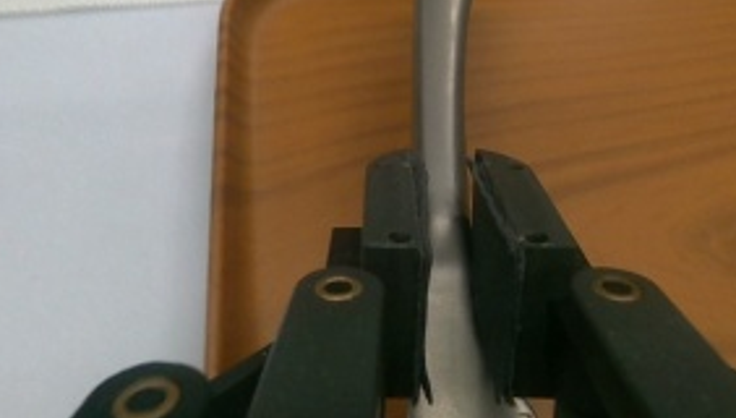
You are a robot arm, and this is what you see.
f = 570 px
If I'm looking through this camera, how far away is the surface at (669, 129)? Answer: approx. 0.162 m
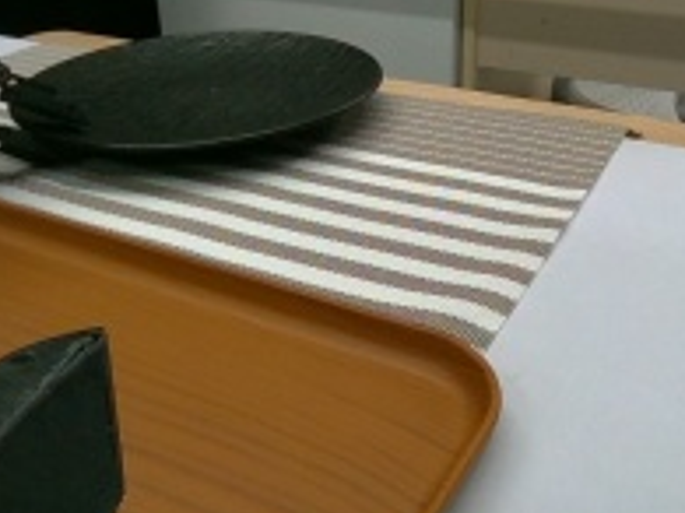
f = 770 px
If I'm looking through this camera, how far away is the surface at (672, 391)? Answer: approx. 0.230 m
